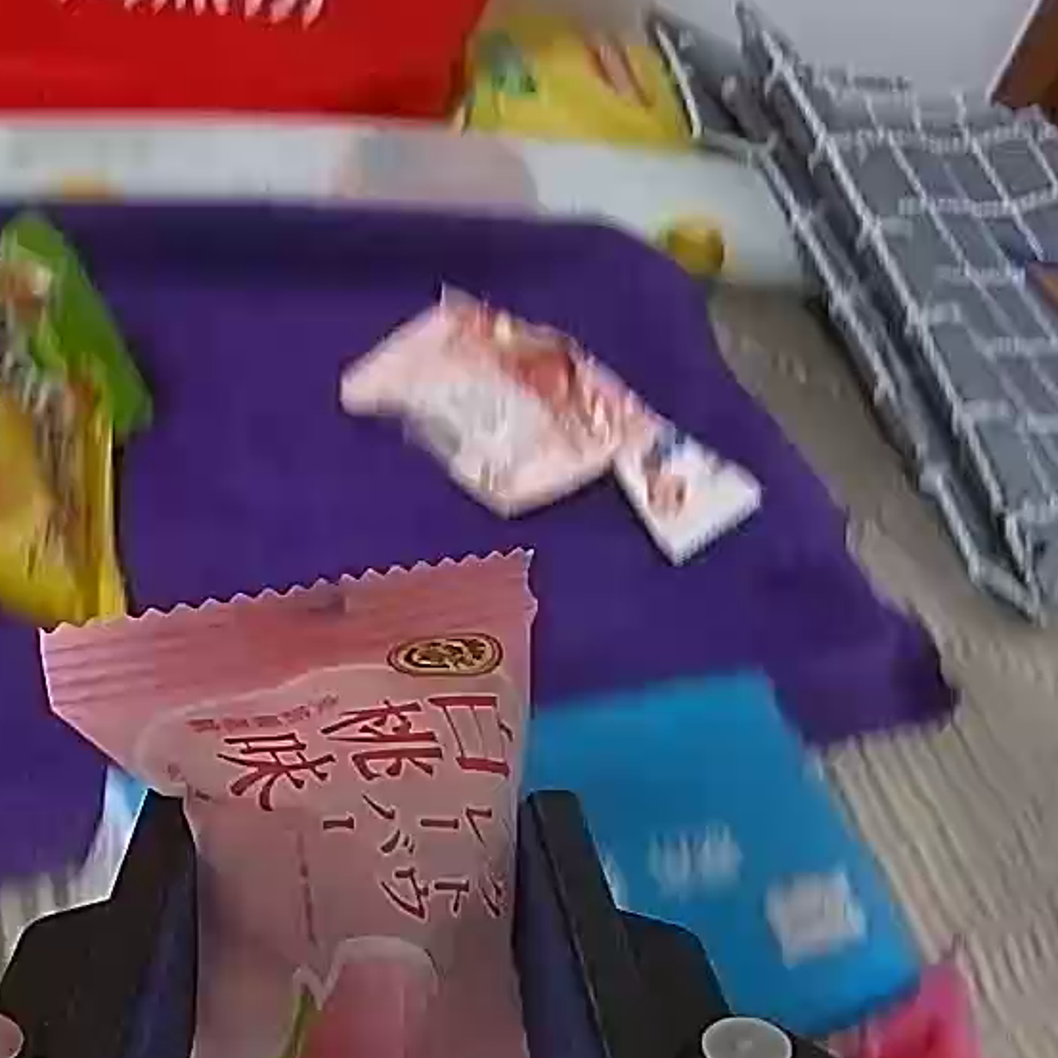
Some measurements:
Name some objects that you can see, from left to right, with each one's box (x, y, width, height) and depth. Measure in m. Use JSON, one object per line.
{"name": "yellow snack package", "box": [457, 15, 236, 134], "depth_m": 0.484}
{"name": "blue snack package", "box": [524, 672, 398, 365], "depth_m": 0.228}

